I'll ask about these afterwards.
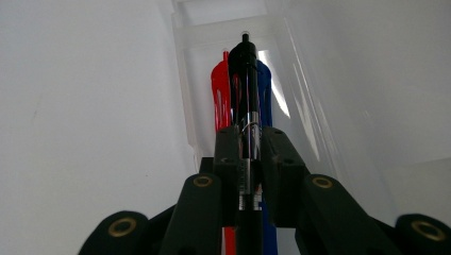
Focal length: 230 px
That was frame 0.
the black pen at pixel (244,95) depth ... 10 centimetres.
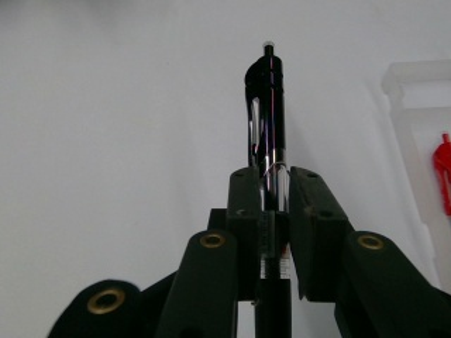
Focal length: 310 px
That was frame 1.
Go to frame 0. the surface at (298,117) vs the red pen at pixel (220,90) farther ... The surface at (298,117).
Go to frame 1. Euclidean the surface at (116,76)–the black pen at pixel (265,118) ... 20 centimetres.
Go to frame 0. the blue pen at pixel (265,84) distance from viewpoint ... 14 centimetres.
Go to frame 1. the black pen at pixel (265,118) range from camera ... 10 centimetres.
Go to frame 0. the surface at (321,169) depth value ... 14 centimetres.
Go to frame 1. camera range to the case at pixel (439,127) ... 21 centimetres.
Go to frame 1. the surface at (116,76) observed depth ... 26 centimetres.
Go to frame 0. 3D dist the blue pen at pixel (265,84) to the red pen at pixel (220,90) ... 3 centimetres.
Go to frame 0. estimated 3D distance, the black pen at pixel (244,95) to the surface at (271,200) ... 4 centimetres.
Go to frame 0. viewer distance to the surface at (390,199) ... 13 centimetres.
